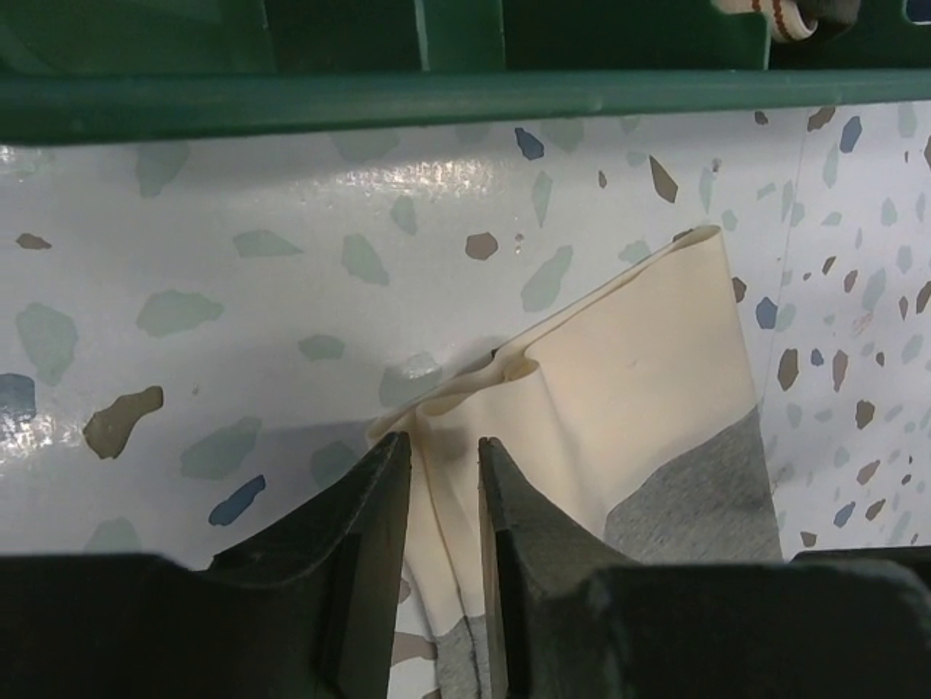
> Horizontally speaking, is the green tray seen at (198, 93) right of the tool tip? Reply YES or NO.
NO
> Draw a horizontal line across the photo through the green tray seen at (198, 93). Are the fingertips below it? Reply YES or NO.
YES
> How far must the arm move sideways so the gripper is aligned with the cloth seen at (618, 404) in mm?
right: 59 mm
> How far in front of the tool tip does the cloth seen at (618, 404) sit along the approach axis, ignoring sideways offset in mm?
roughly 38 mm
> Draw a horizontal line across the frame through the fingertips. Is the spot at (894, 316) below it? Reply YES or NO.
NO
